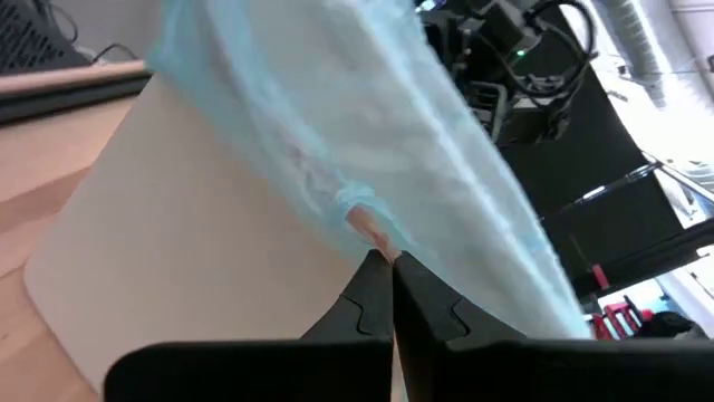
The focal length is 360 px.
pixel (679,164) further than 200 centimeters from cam Yes
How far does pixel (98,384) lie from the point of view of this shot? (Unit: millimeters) 243 millimeters
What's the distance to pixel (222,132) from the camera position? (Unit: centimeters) 16.6 centimeters
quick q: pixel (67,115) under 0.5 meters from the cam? Yes
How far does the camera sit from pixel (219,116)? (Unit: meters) 0.162 meters
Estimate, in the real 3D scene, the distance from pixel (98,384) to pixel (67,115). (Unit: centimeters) 24.1 centimeters
